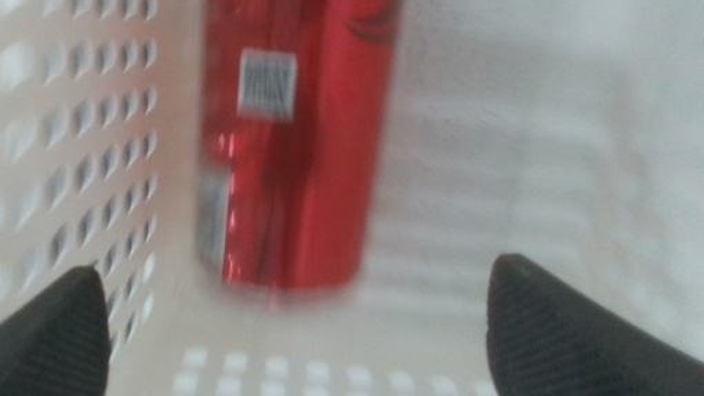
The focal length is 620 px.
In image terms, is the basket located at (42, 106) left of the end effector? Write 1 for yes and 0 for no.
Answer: 1
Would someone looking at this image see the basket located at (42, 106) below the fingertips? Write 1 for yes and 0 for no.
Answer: 0.
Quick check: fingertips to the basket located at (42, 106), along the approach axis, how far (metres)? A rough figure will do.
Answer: Still 0.05m.
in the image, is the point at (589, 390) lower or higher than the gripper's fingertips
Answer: In the image, the point at (589, 390) appears lower than the gripper's fingertips.
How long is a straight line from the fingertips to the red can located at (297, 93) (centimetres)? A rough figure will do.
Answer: My estimate: 8cm.
